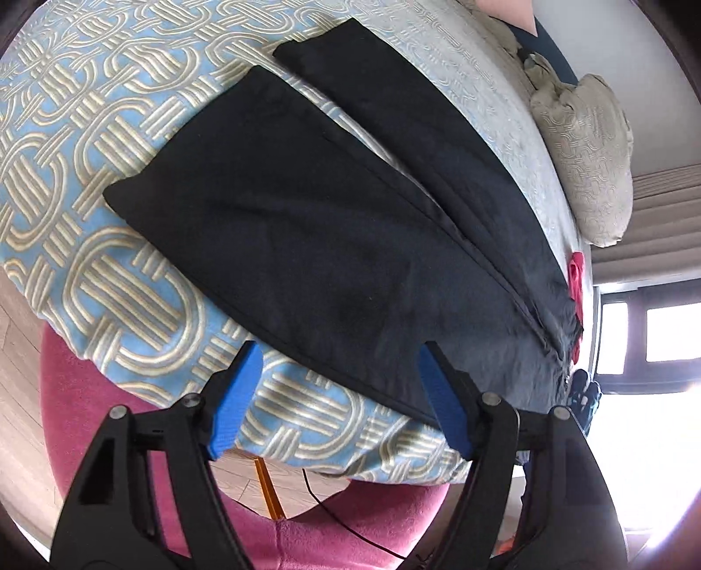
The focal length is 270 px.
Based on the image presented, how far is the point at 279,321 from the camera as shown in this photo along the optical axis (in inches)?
5.57

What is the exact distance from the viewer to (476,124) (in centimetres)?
30.5

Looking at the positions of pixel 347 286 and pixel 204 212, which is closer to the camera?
pixel 204 212

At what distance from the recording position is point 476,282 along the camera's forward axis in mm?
232

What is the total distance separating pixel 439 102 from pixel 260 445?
1.184 feet

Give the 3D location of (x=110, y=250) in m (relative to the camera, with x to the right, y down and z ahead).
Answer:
(-0.118, -0.015, 0.100)

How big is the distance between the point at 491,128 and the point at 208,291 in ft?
1.483

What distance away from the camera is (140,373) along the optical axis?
0.102 meters

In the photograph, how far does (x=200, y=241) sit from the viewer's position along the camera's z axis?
0.126 meters

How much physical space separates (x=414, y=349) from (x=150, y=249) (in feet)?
0.590

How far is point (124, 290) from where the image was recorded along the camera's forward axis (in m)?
0.103

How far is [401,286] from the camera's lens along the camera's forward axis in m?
0.184

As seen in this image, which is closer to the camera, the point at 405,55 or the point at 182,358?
the point at 182,358

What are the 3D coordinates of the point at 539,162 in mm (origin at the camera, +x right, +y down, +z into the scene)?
(477, -281, 466)

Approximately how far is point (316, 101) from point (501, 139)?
1.163 ft

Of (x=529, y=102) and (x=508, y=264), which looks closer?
(x=508, y=264)

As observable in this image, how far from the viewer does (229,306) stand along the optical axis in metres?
0.130

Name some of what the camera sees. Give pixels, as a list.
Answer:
- beige pillow [587, 158]
- pink rug [359, 521]
